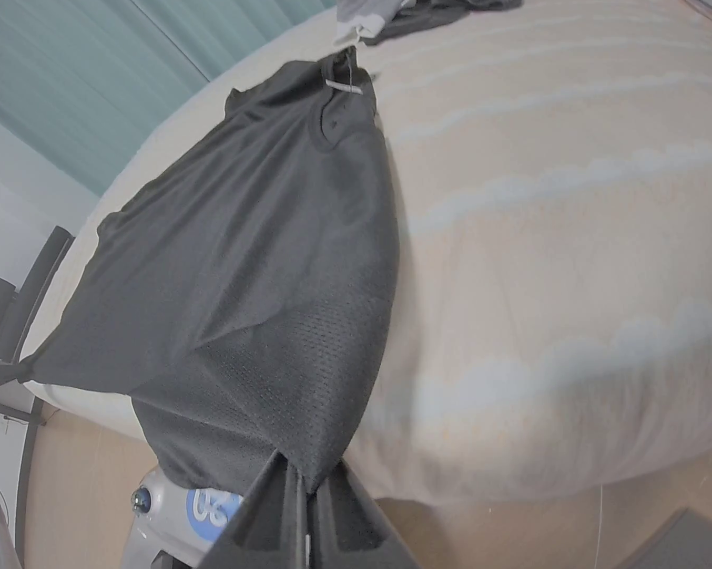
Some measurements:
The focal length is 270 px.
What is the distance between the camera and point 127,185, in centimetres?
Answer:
About 60.3 centimetres
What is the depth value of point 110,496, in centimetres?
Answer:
About 56.3 centimetres
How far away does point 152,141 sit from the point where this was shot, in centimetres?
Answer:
About 88.9 centimetres
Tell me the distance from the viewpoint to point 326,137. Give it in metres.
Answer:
About 0.201 metres
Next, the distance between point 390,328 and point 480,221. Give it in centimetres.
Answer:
About 6.4 centimetres
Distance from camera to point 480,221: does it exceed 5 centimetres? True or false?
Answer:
True
